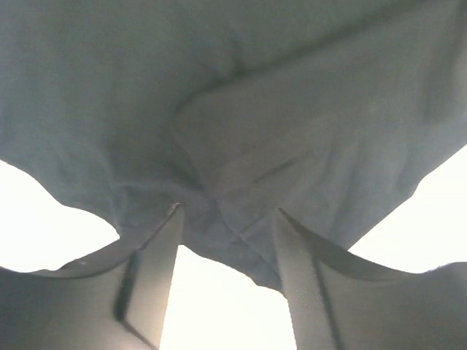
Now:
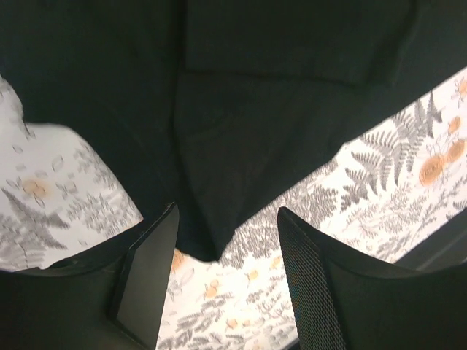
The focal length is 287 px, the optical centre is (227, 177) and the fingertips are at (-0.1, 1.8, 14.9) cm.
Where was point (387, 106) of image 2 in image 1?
out of view
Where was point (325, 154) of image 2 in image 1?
[399, 195]
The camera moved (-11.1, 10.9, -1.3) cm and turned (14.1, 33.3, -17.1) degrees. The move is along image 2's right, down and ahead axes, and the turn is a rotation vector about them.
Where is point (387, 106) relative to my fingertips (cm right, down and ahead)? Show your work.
Same point in image 1: out of view, so can't triangulate
Estimated depth ≈ 26.5 cm
Right of the camera ≈ 15.0 cm
Down from the camera ≈ -6.6 cm
Offset = (right, down, depth) − fingertips = (15.0, -6.6, 26.5) − (-0.1, 1.8, 14.9) = (15.1, -8.4, 11.6) cm
Between the fingers? no
